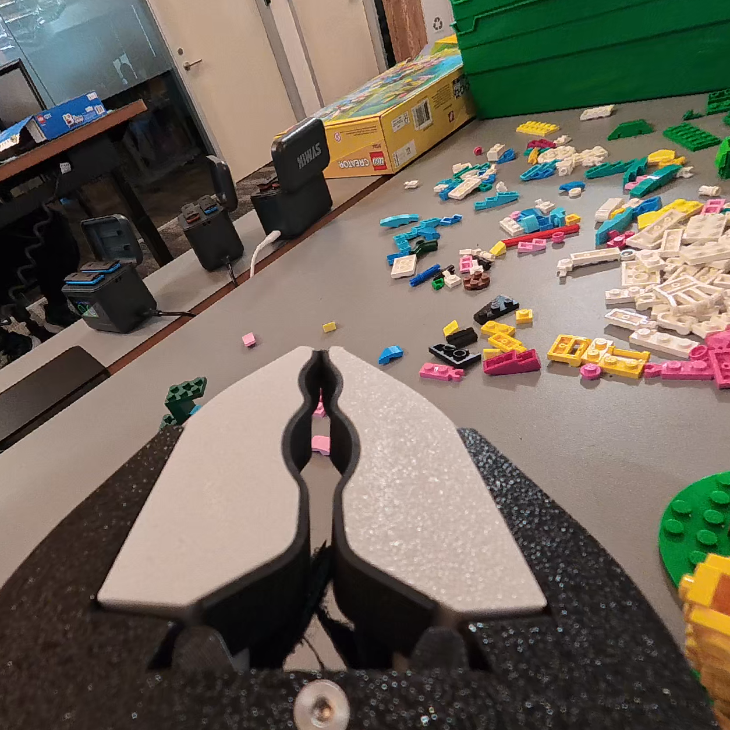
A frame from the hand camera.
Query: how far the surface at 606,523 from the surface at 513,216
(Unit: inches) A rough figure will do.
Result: ~10 in
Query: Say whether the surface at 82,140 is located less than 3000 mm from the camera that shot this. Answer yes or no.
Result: Yes
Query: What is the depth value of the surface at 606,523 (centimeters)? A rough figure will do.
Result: ~17 cm
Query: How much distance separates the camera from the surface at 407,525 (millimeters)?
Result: ~75 mm
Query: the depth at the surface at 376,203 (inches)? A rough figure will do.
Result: ~19 in
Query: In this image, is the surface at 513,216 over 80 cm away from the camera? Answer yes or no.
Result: No
